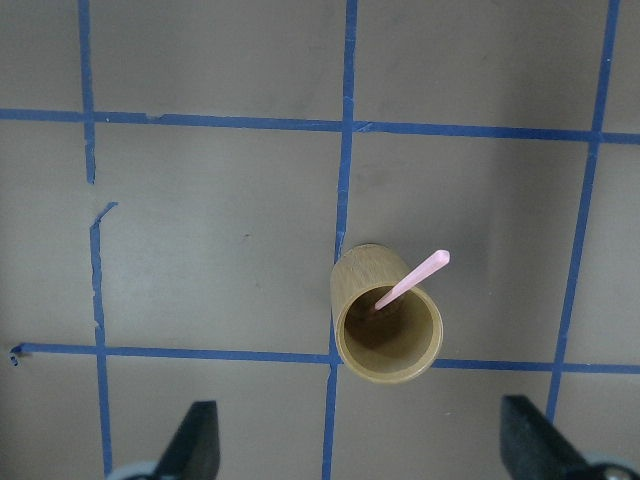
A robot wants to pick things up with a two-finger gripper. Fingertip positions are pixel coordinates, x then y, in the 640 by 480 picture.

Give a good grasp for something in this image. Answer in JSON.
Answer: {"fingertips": [[329, 325], [436, 300]]}

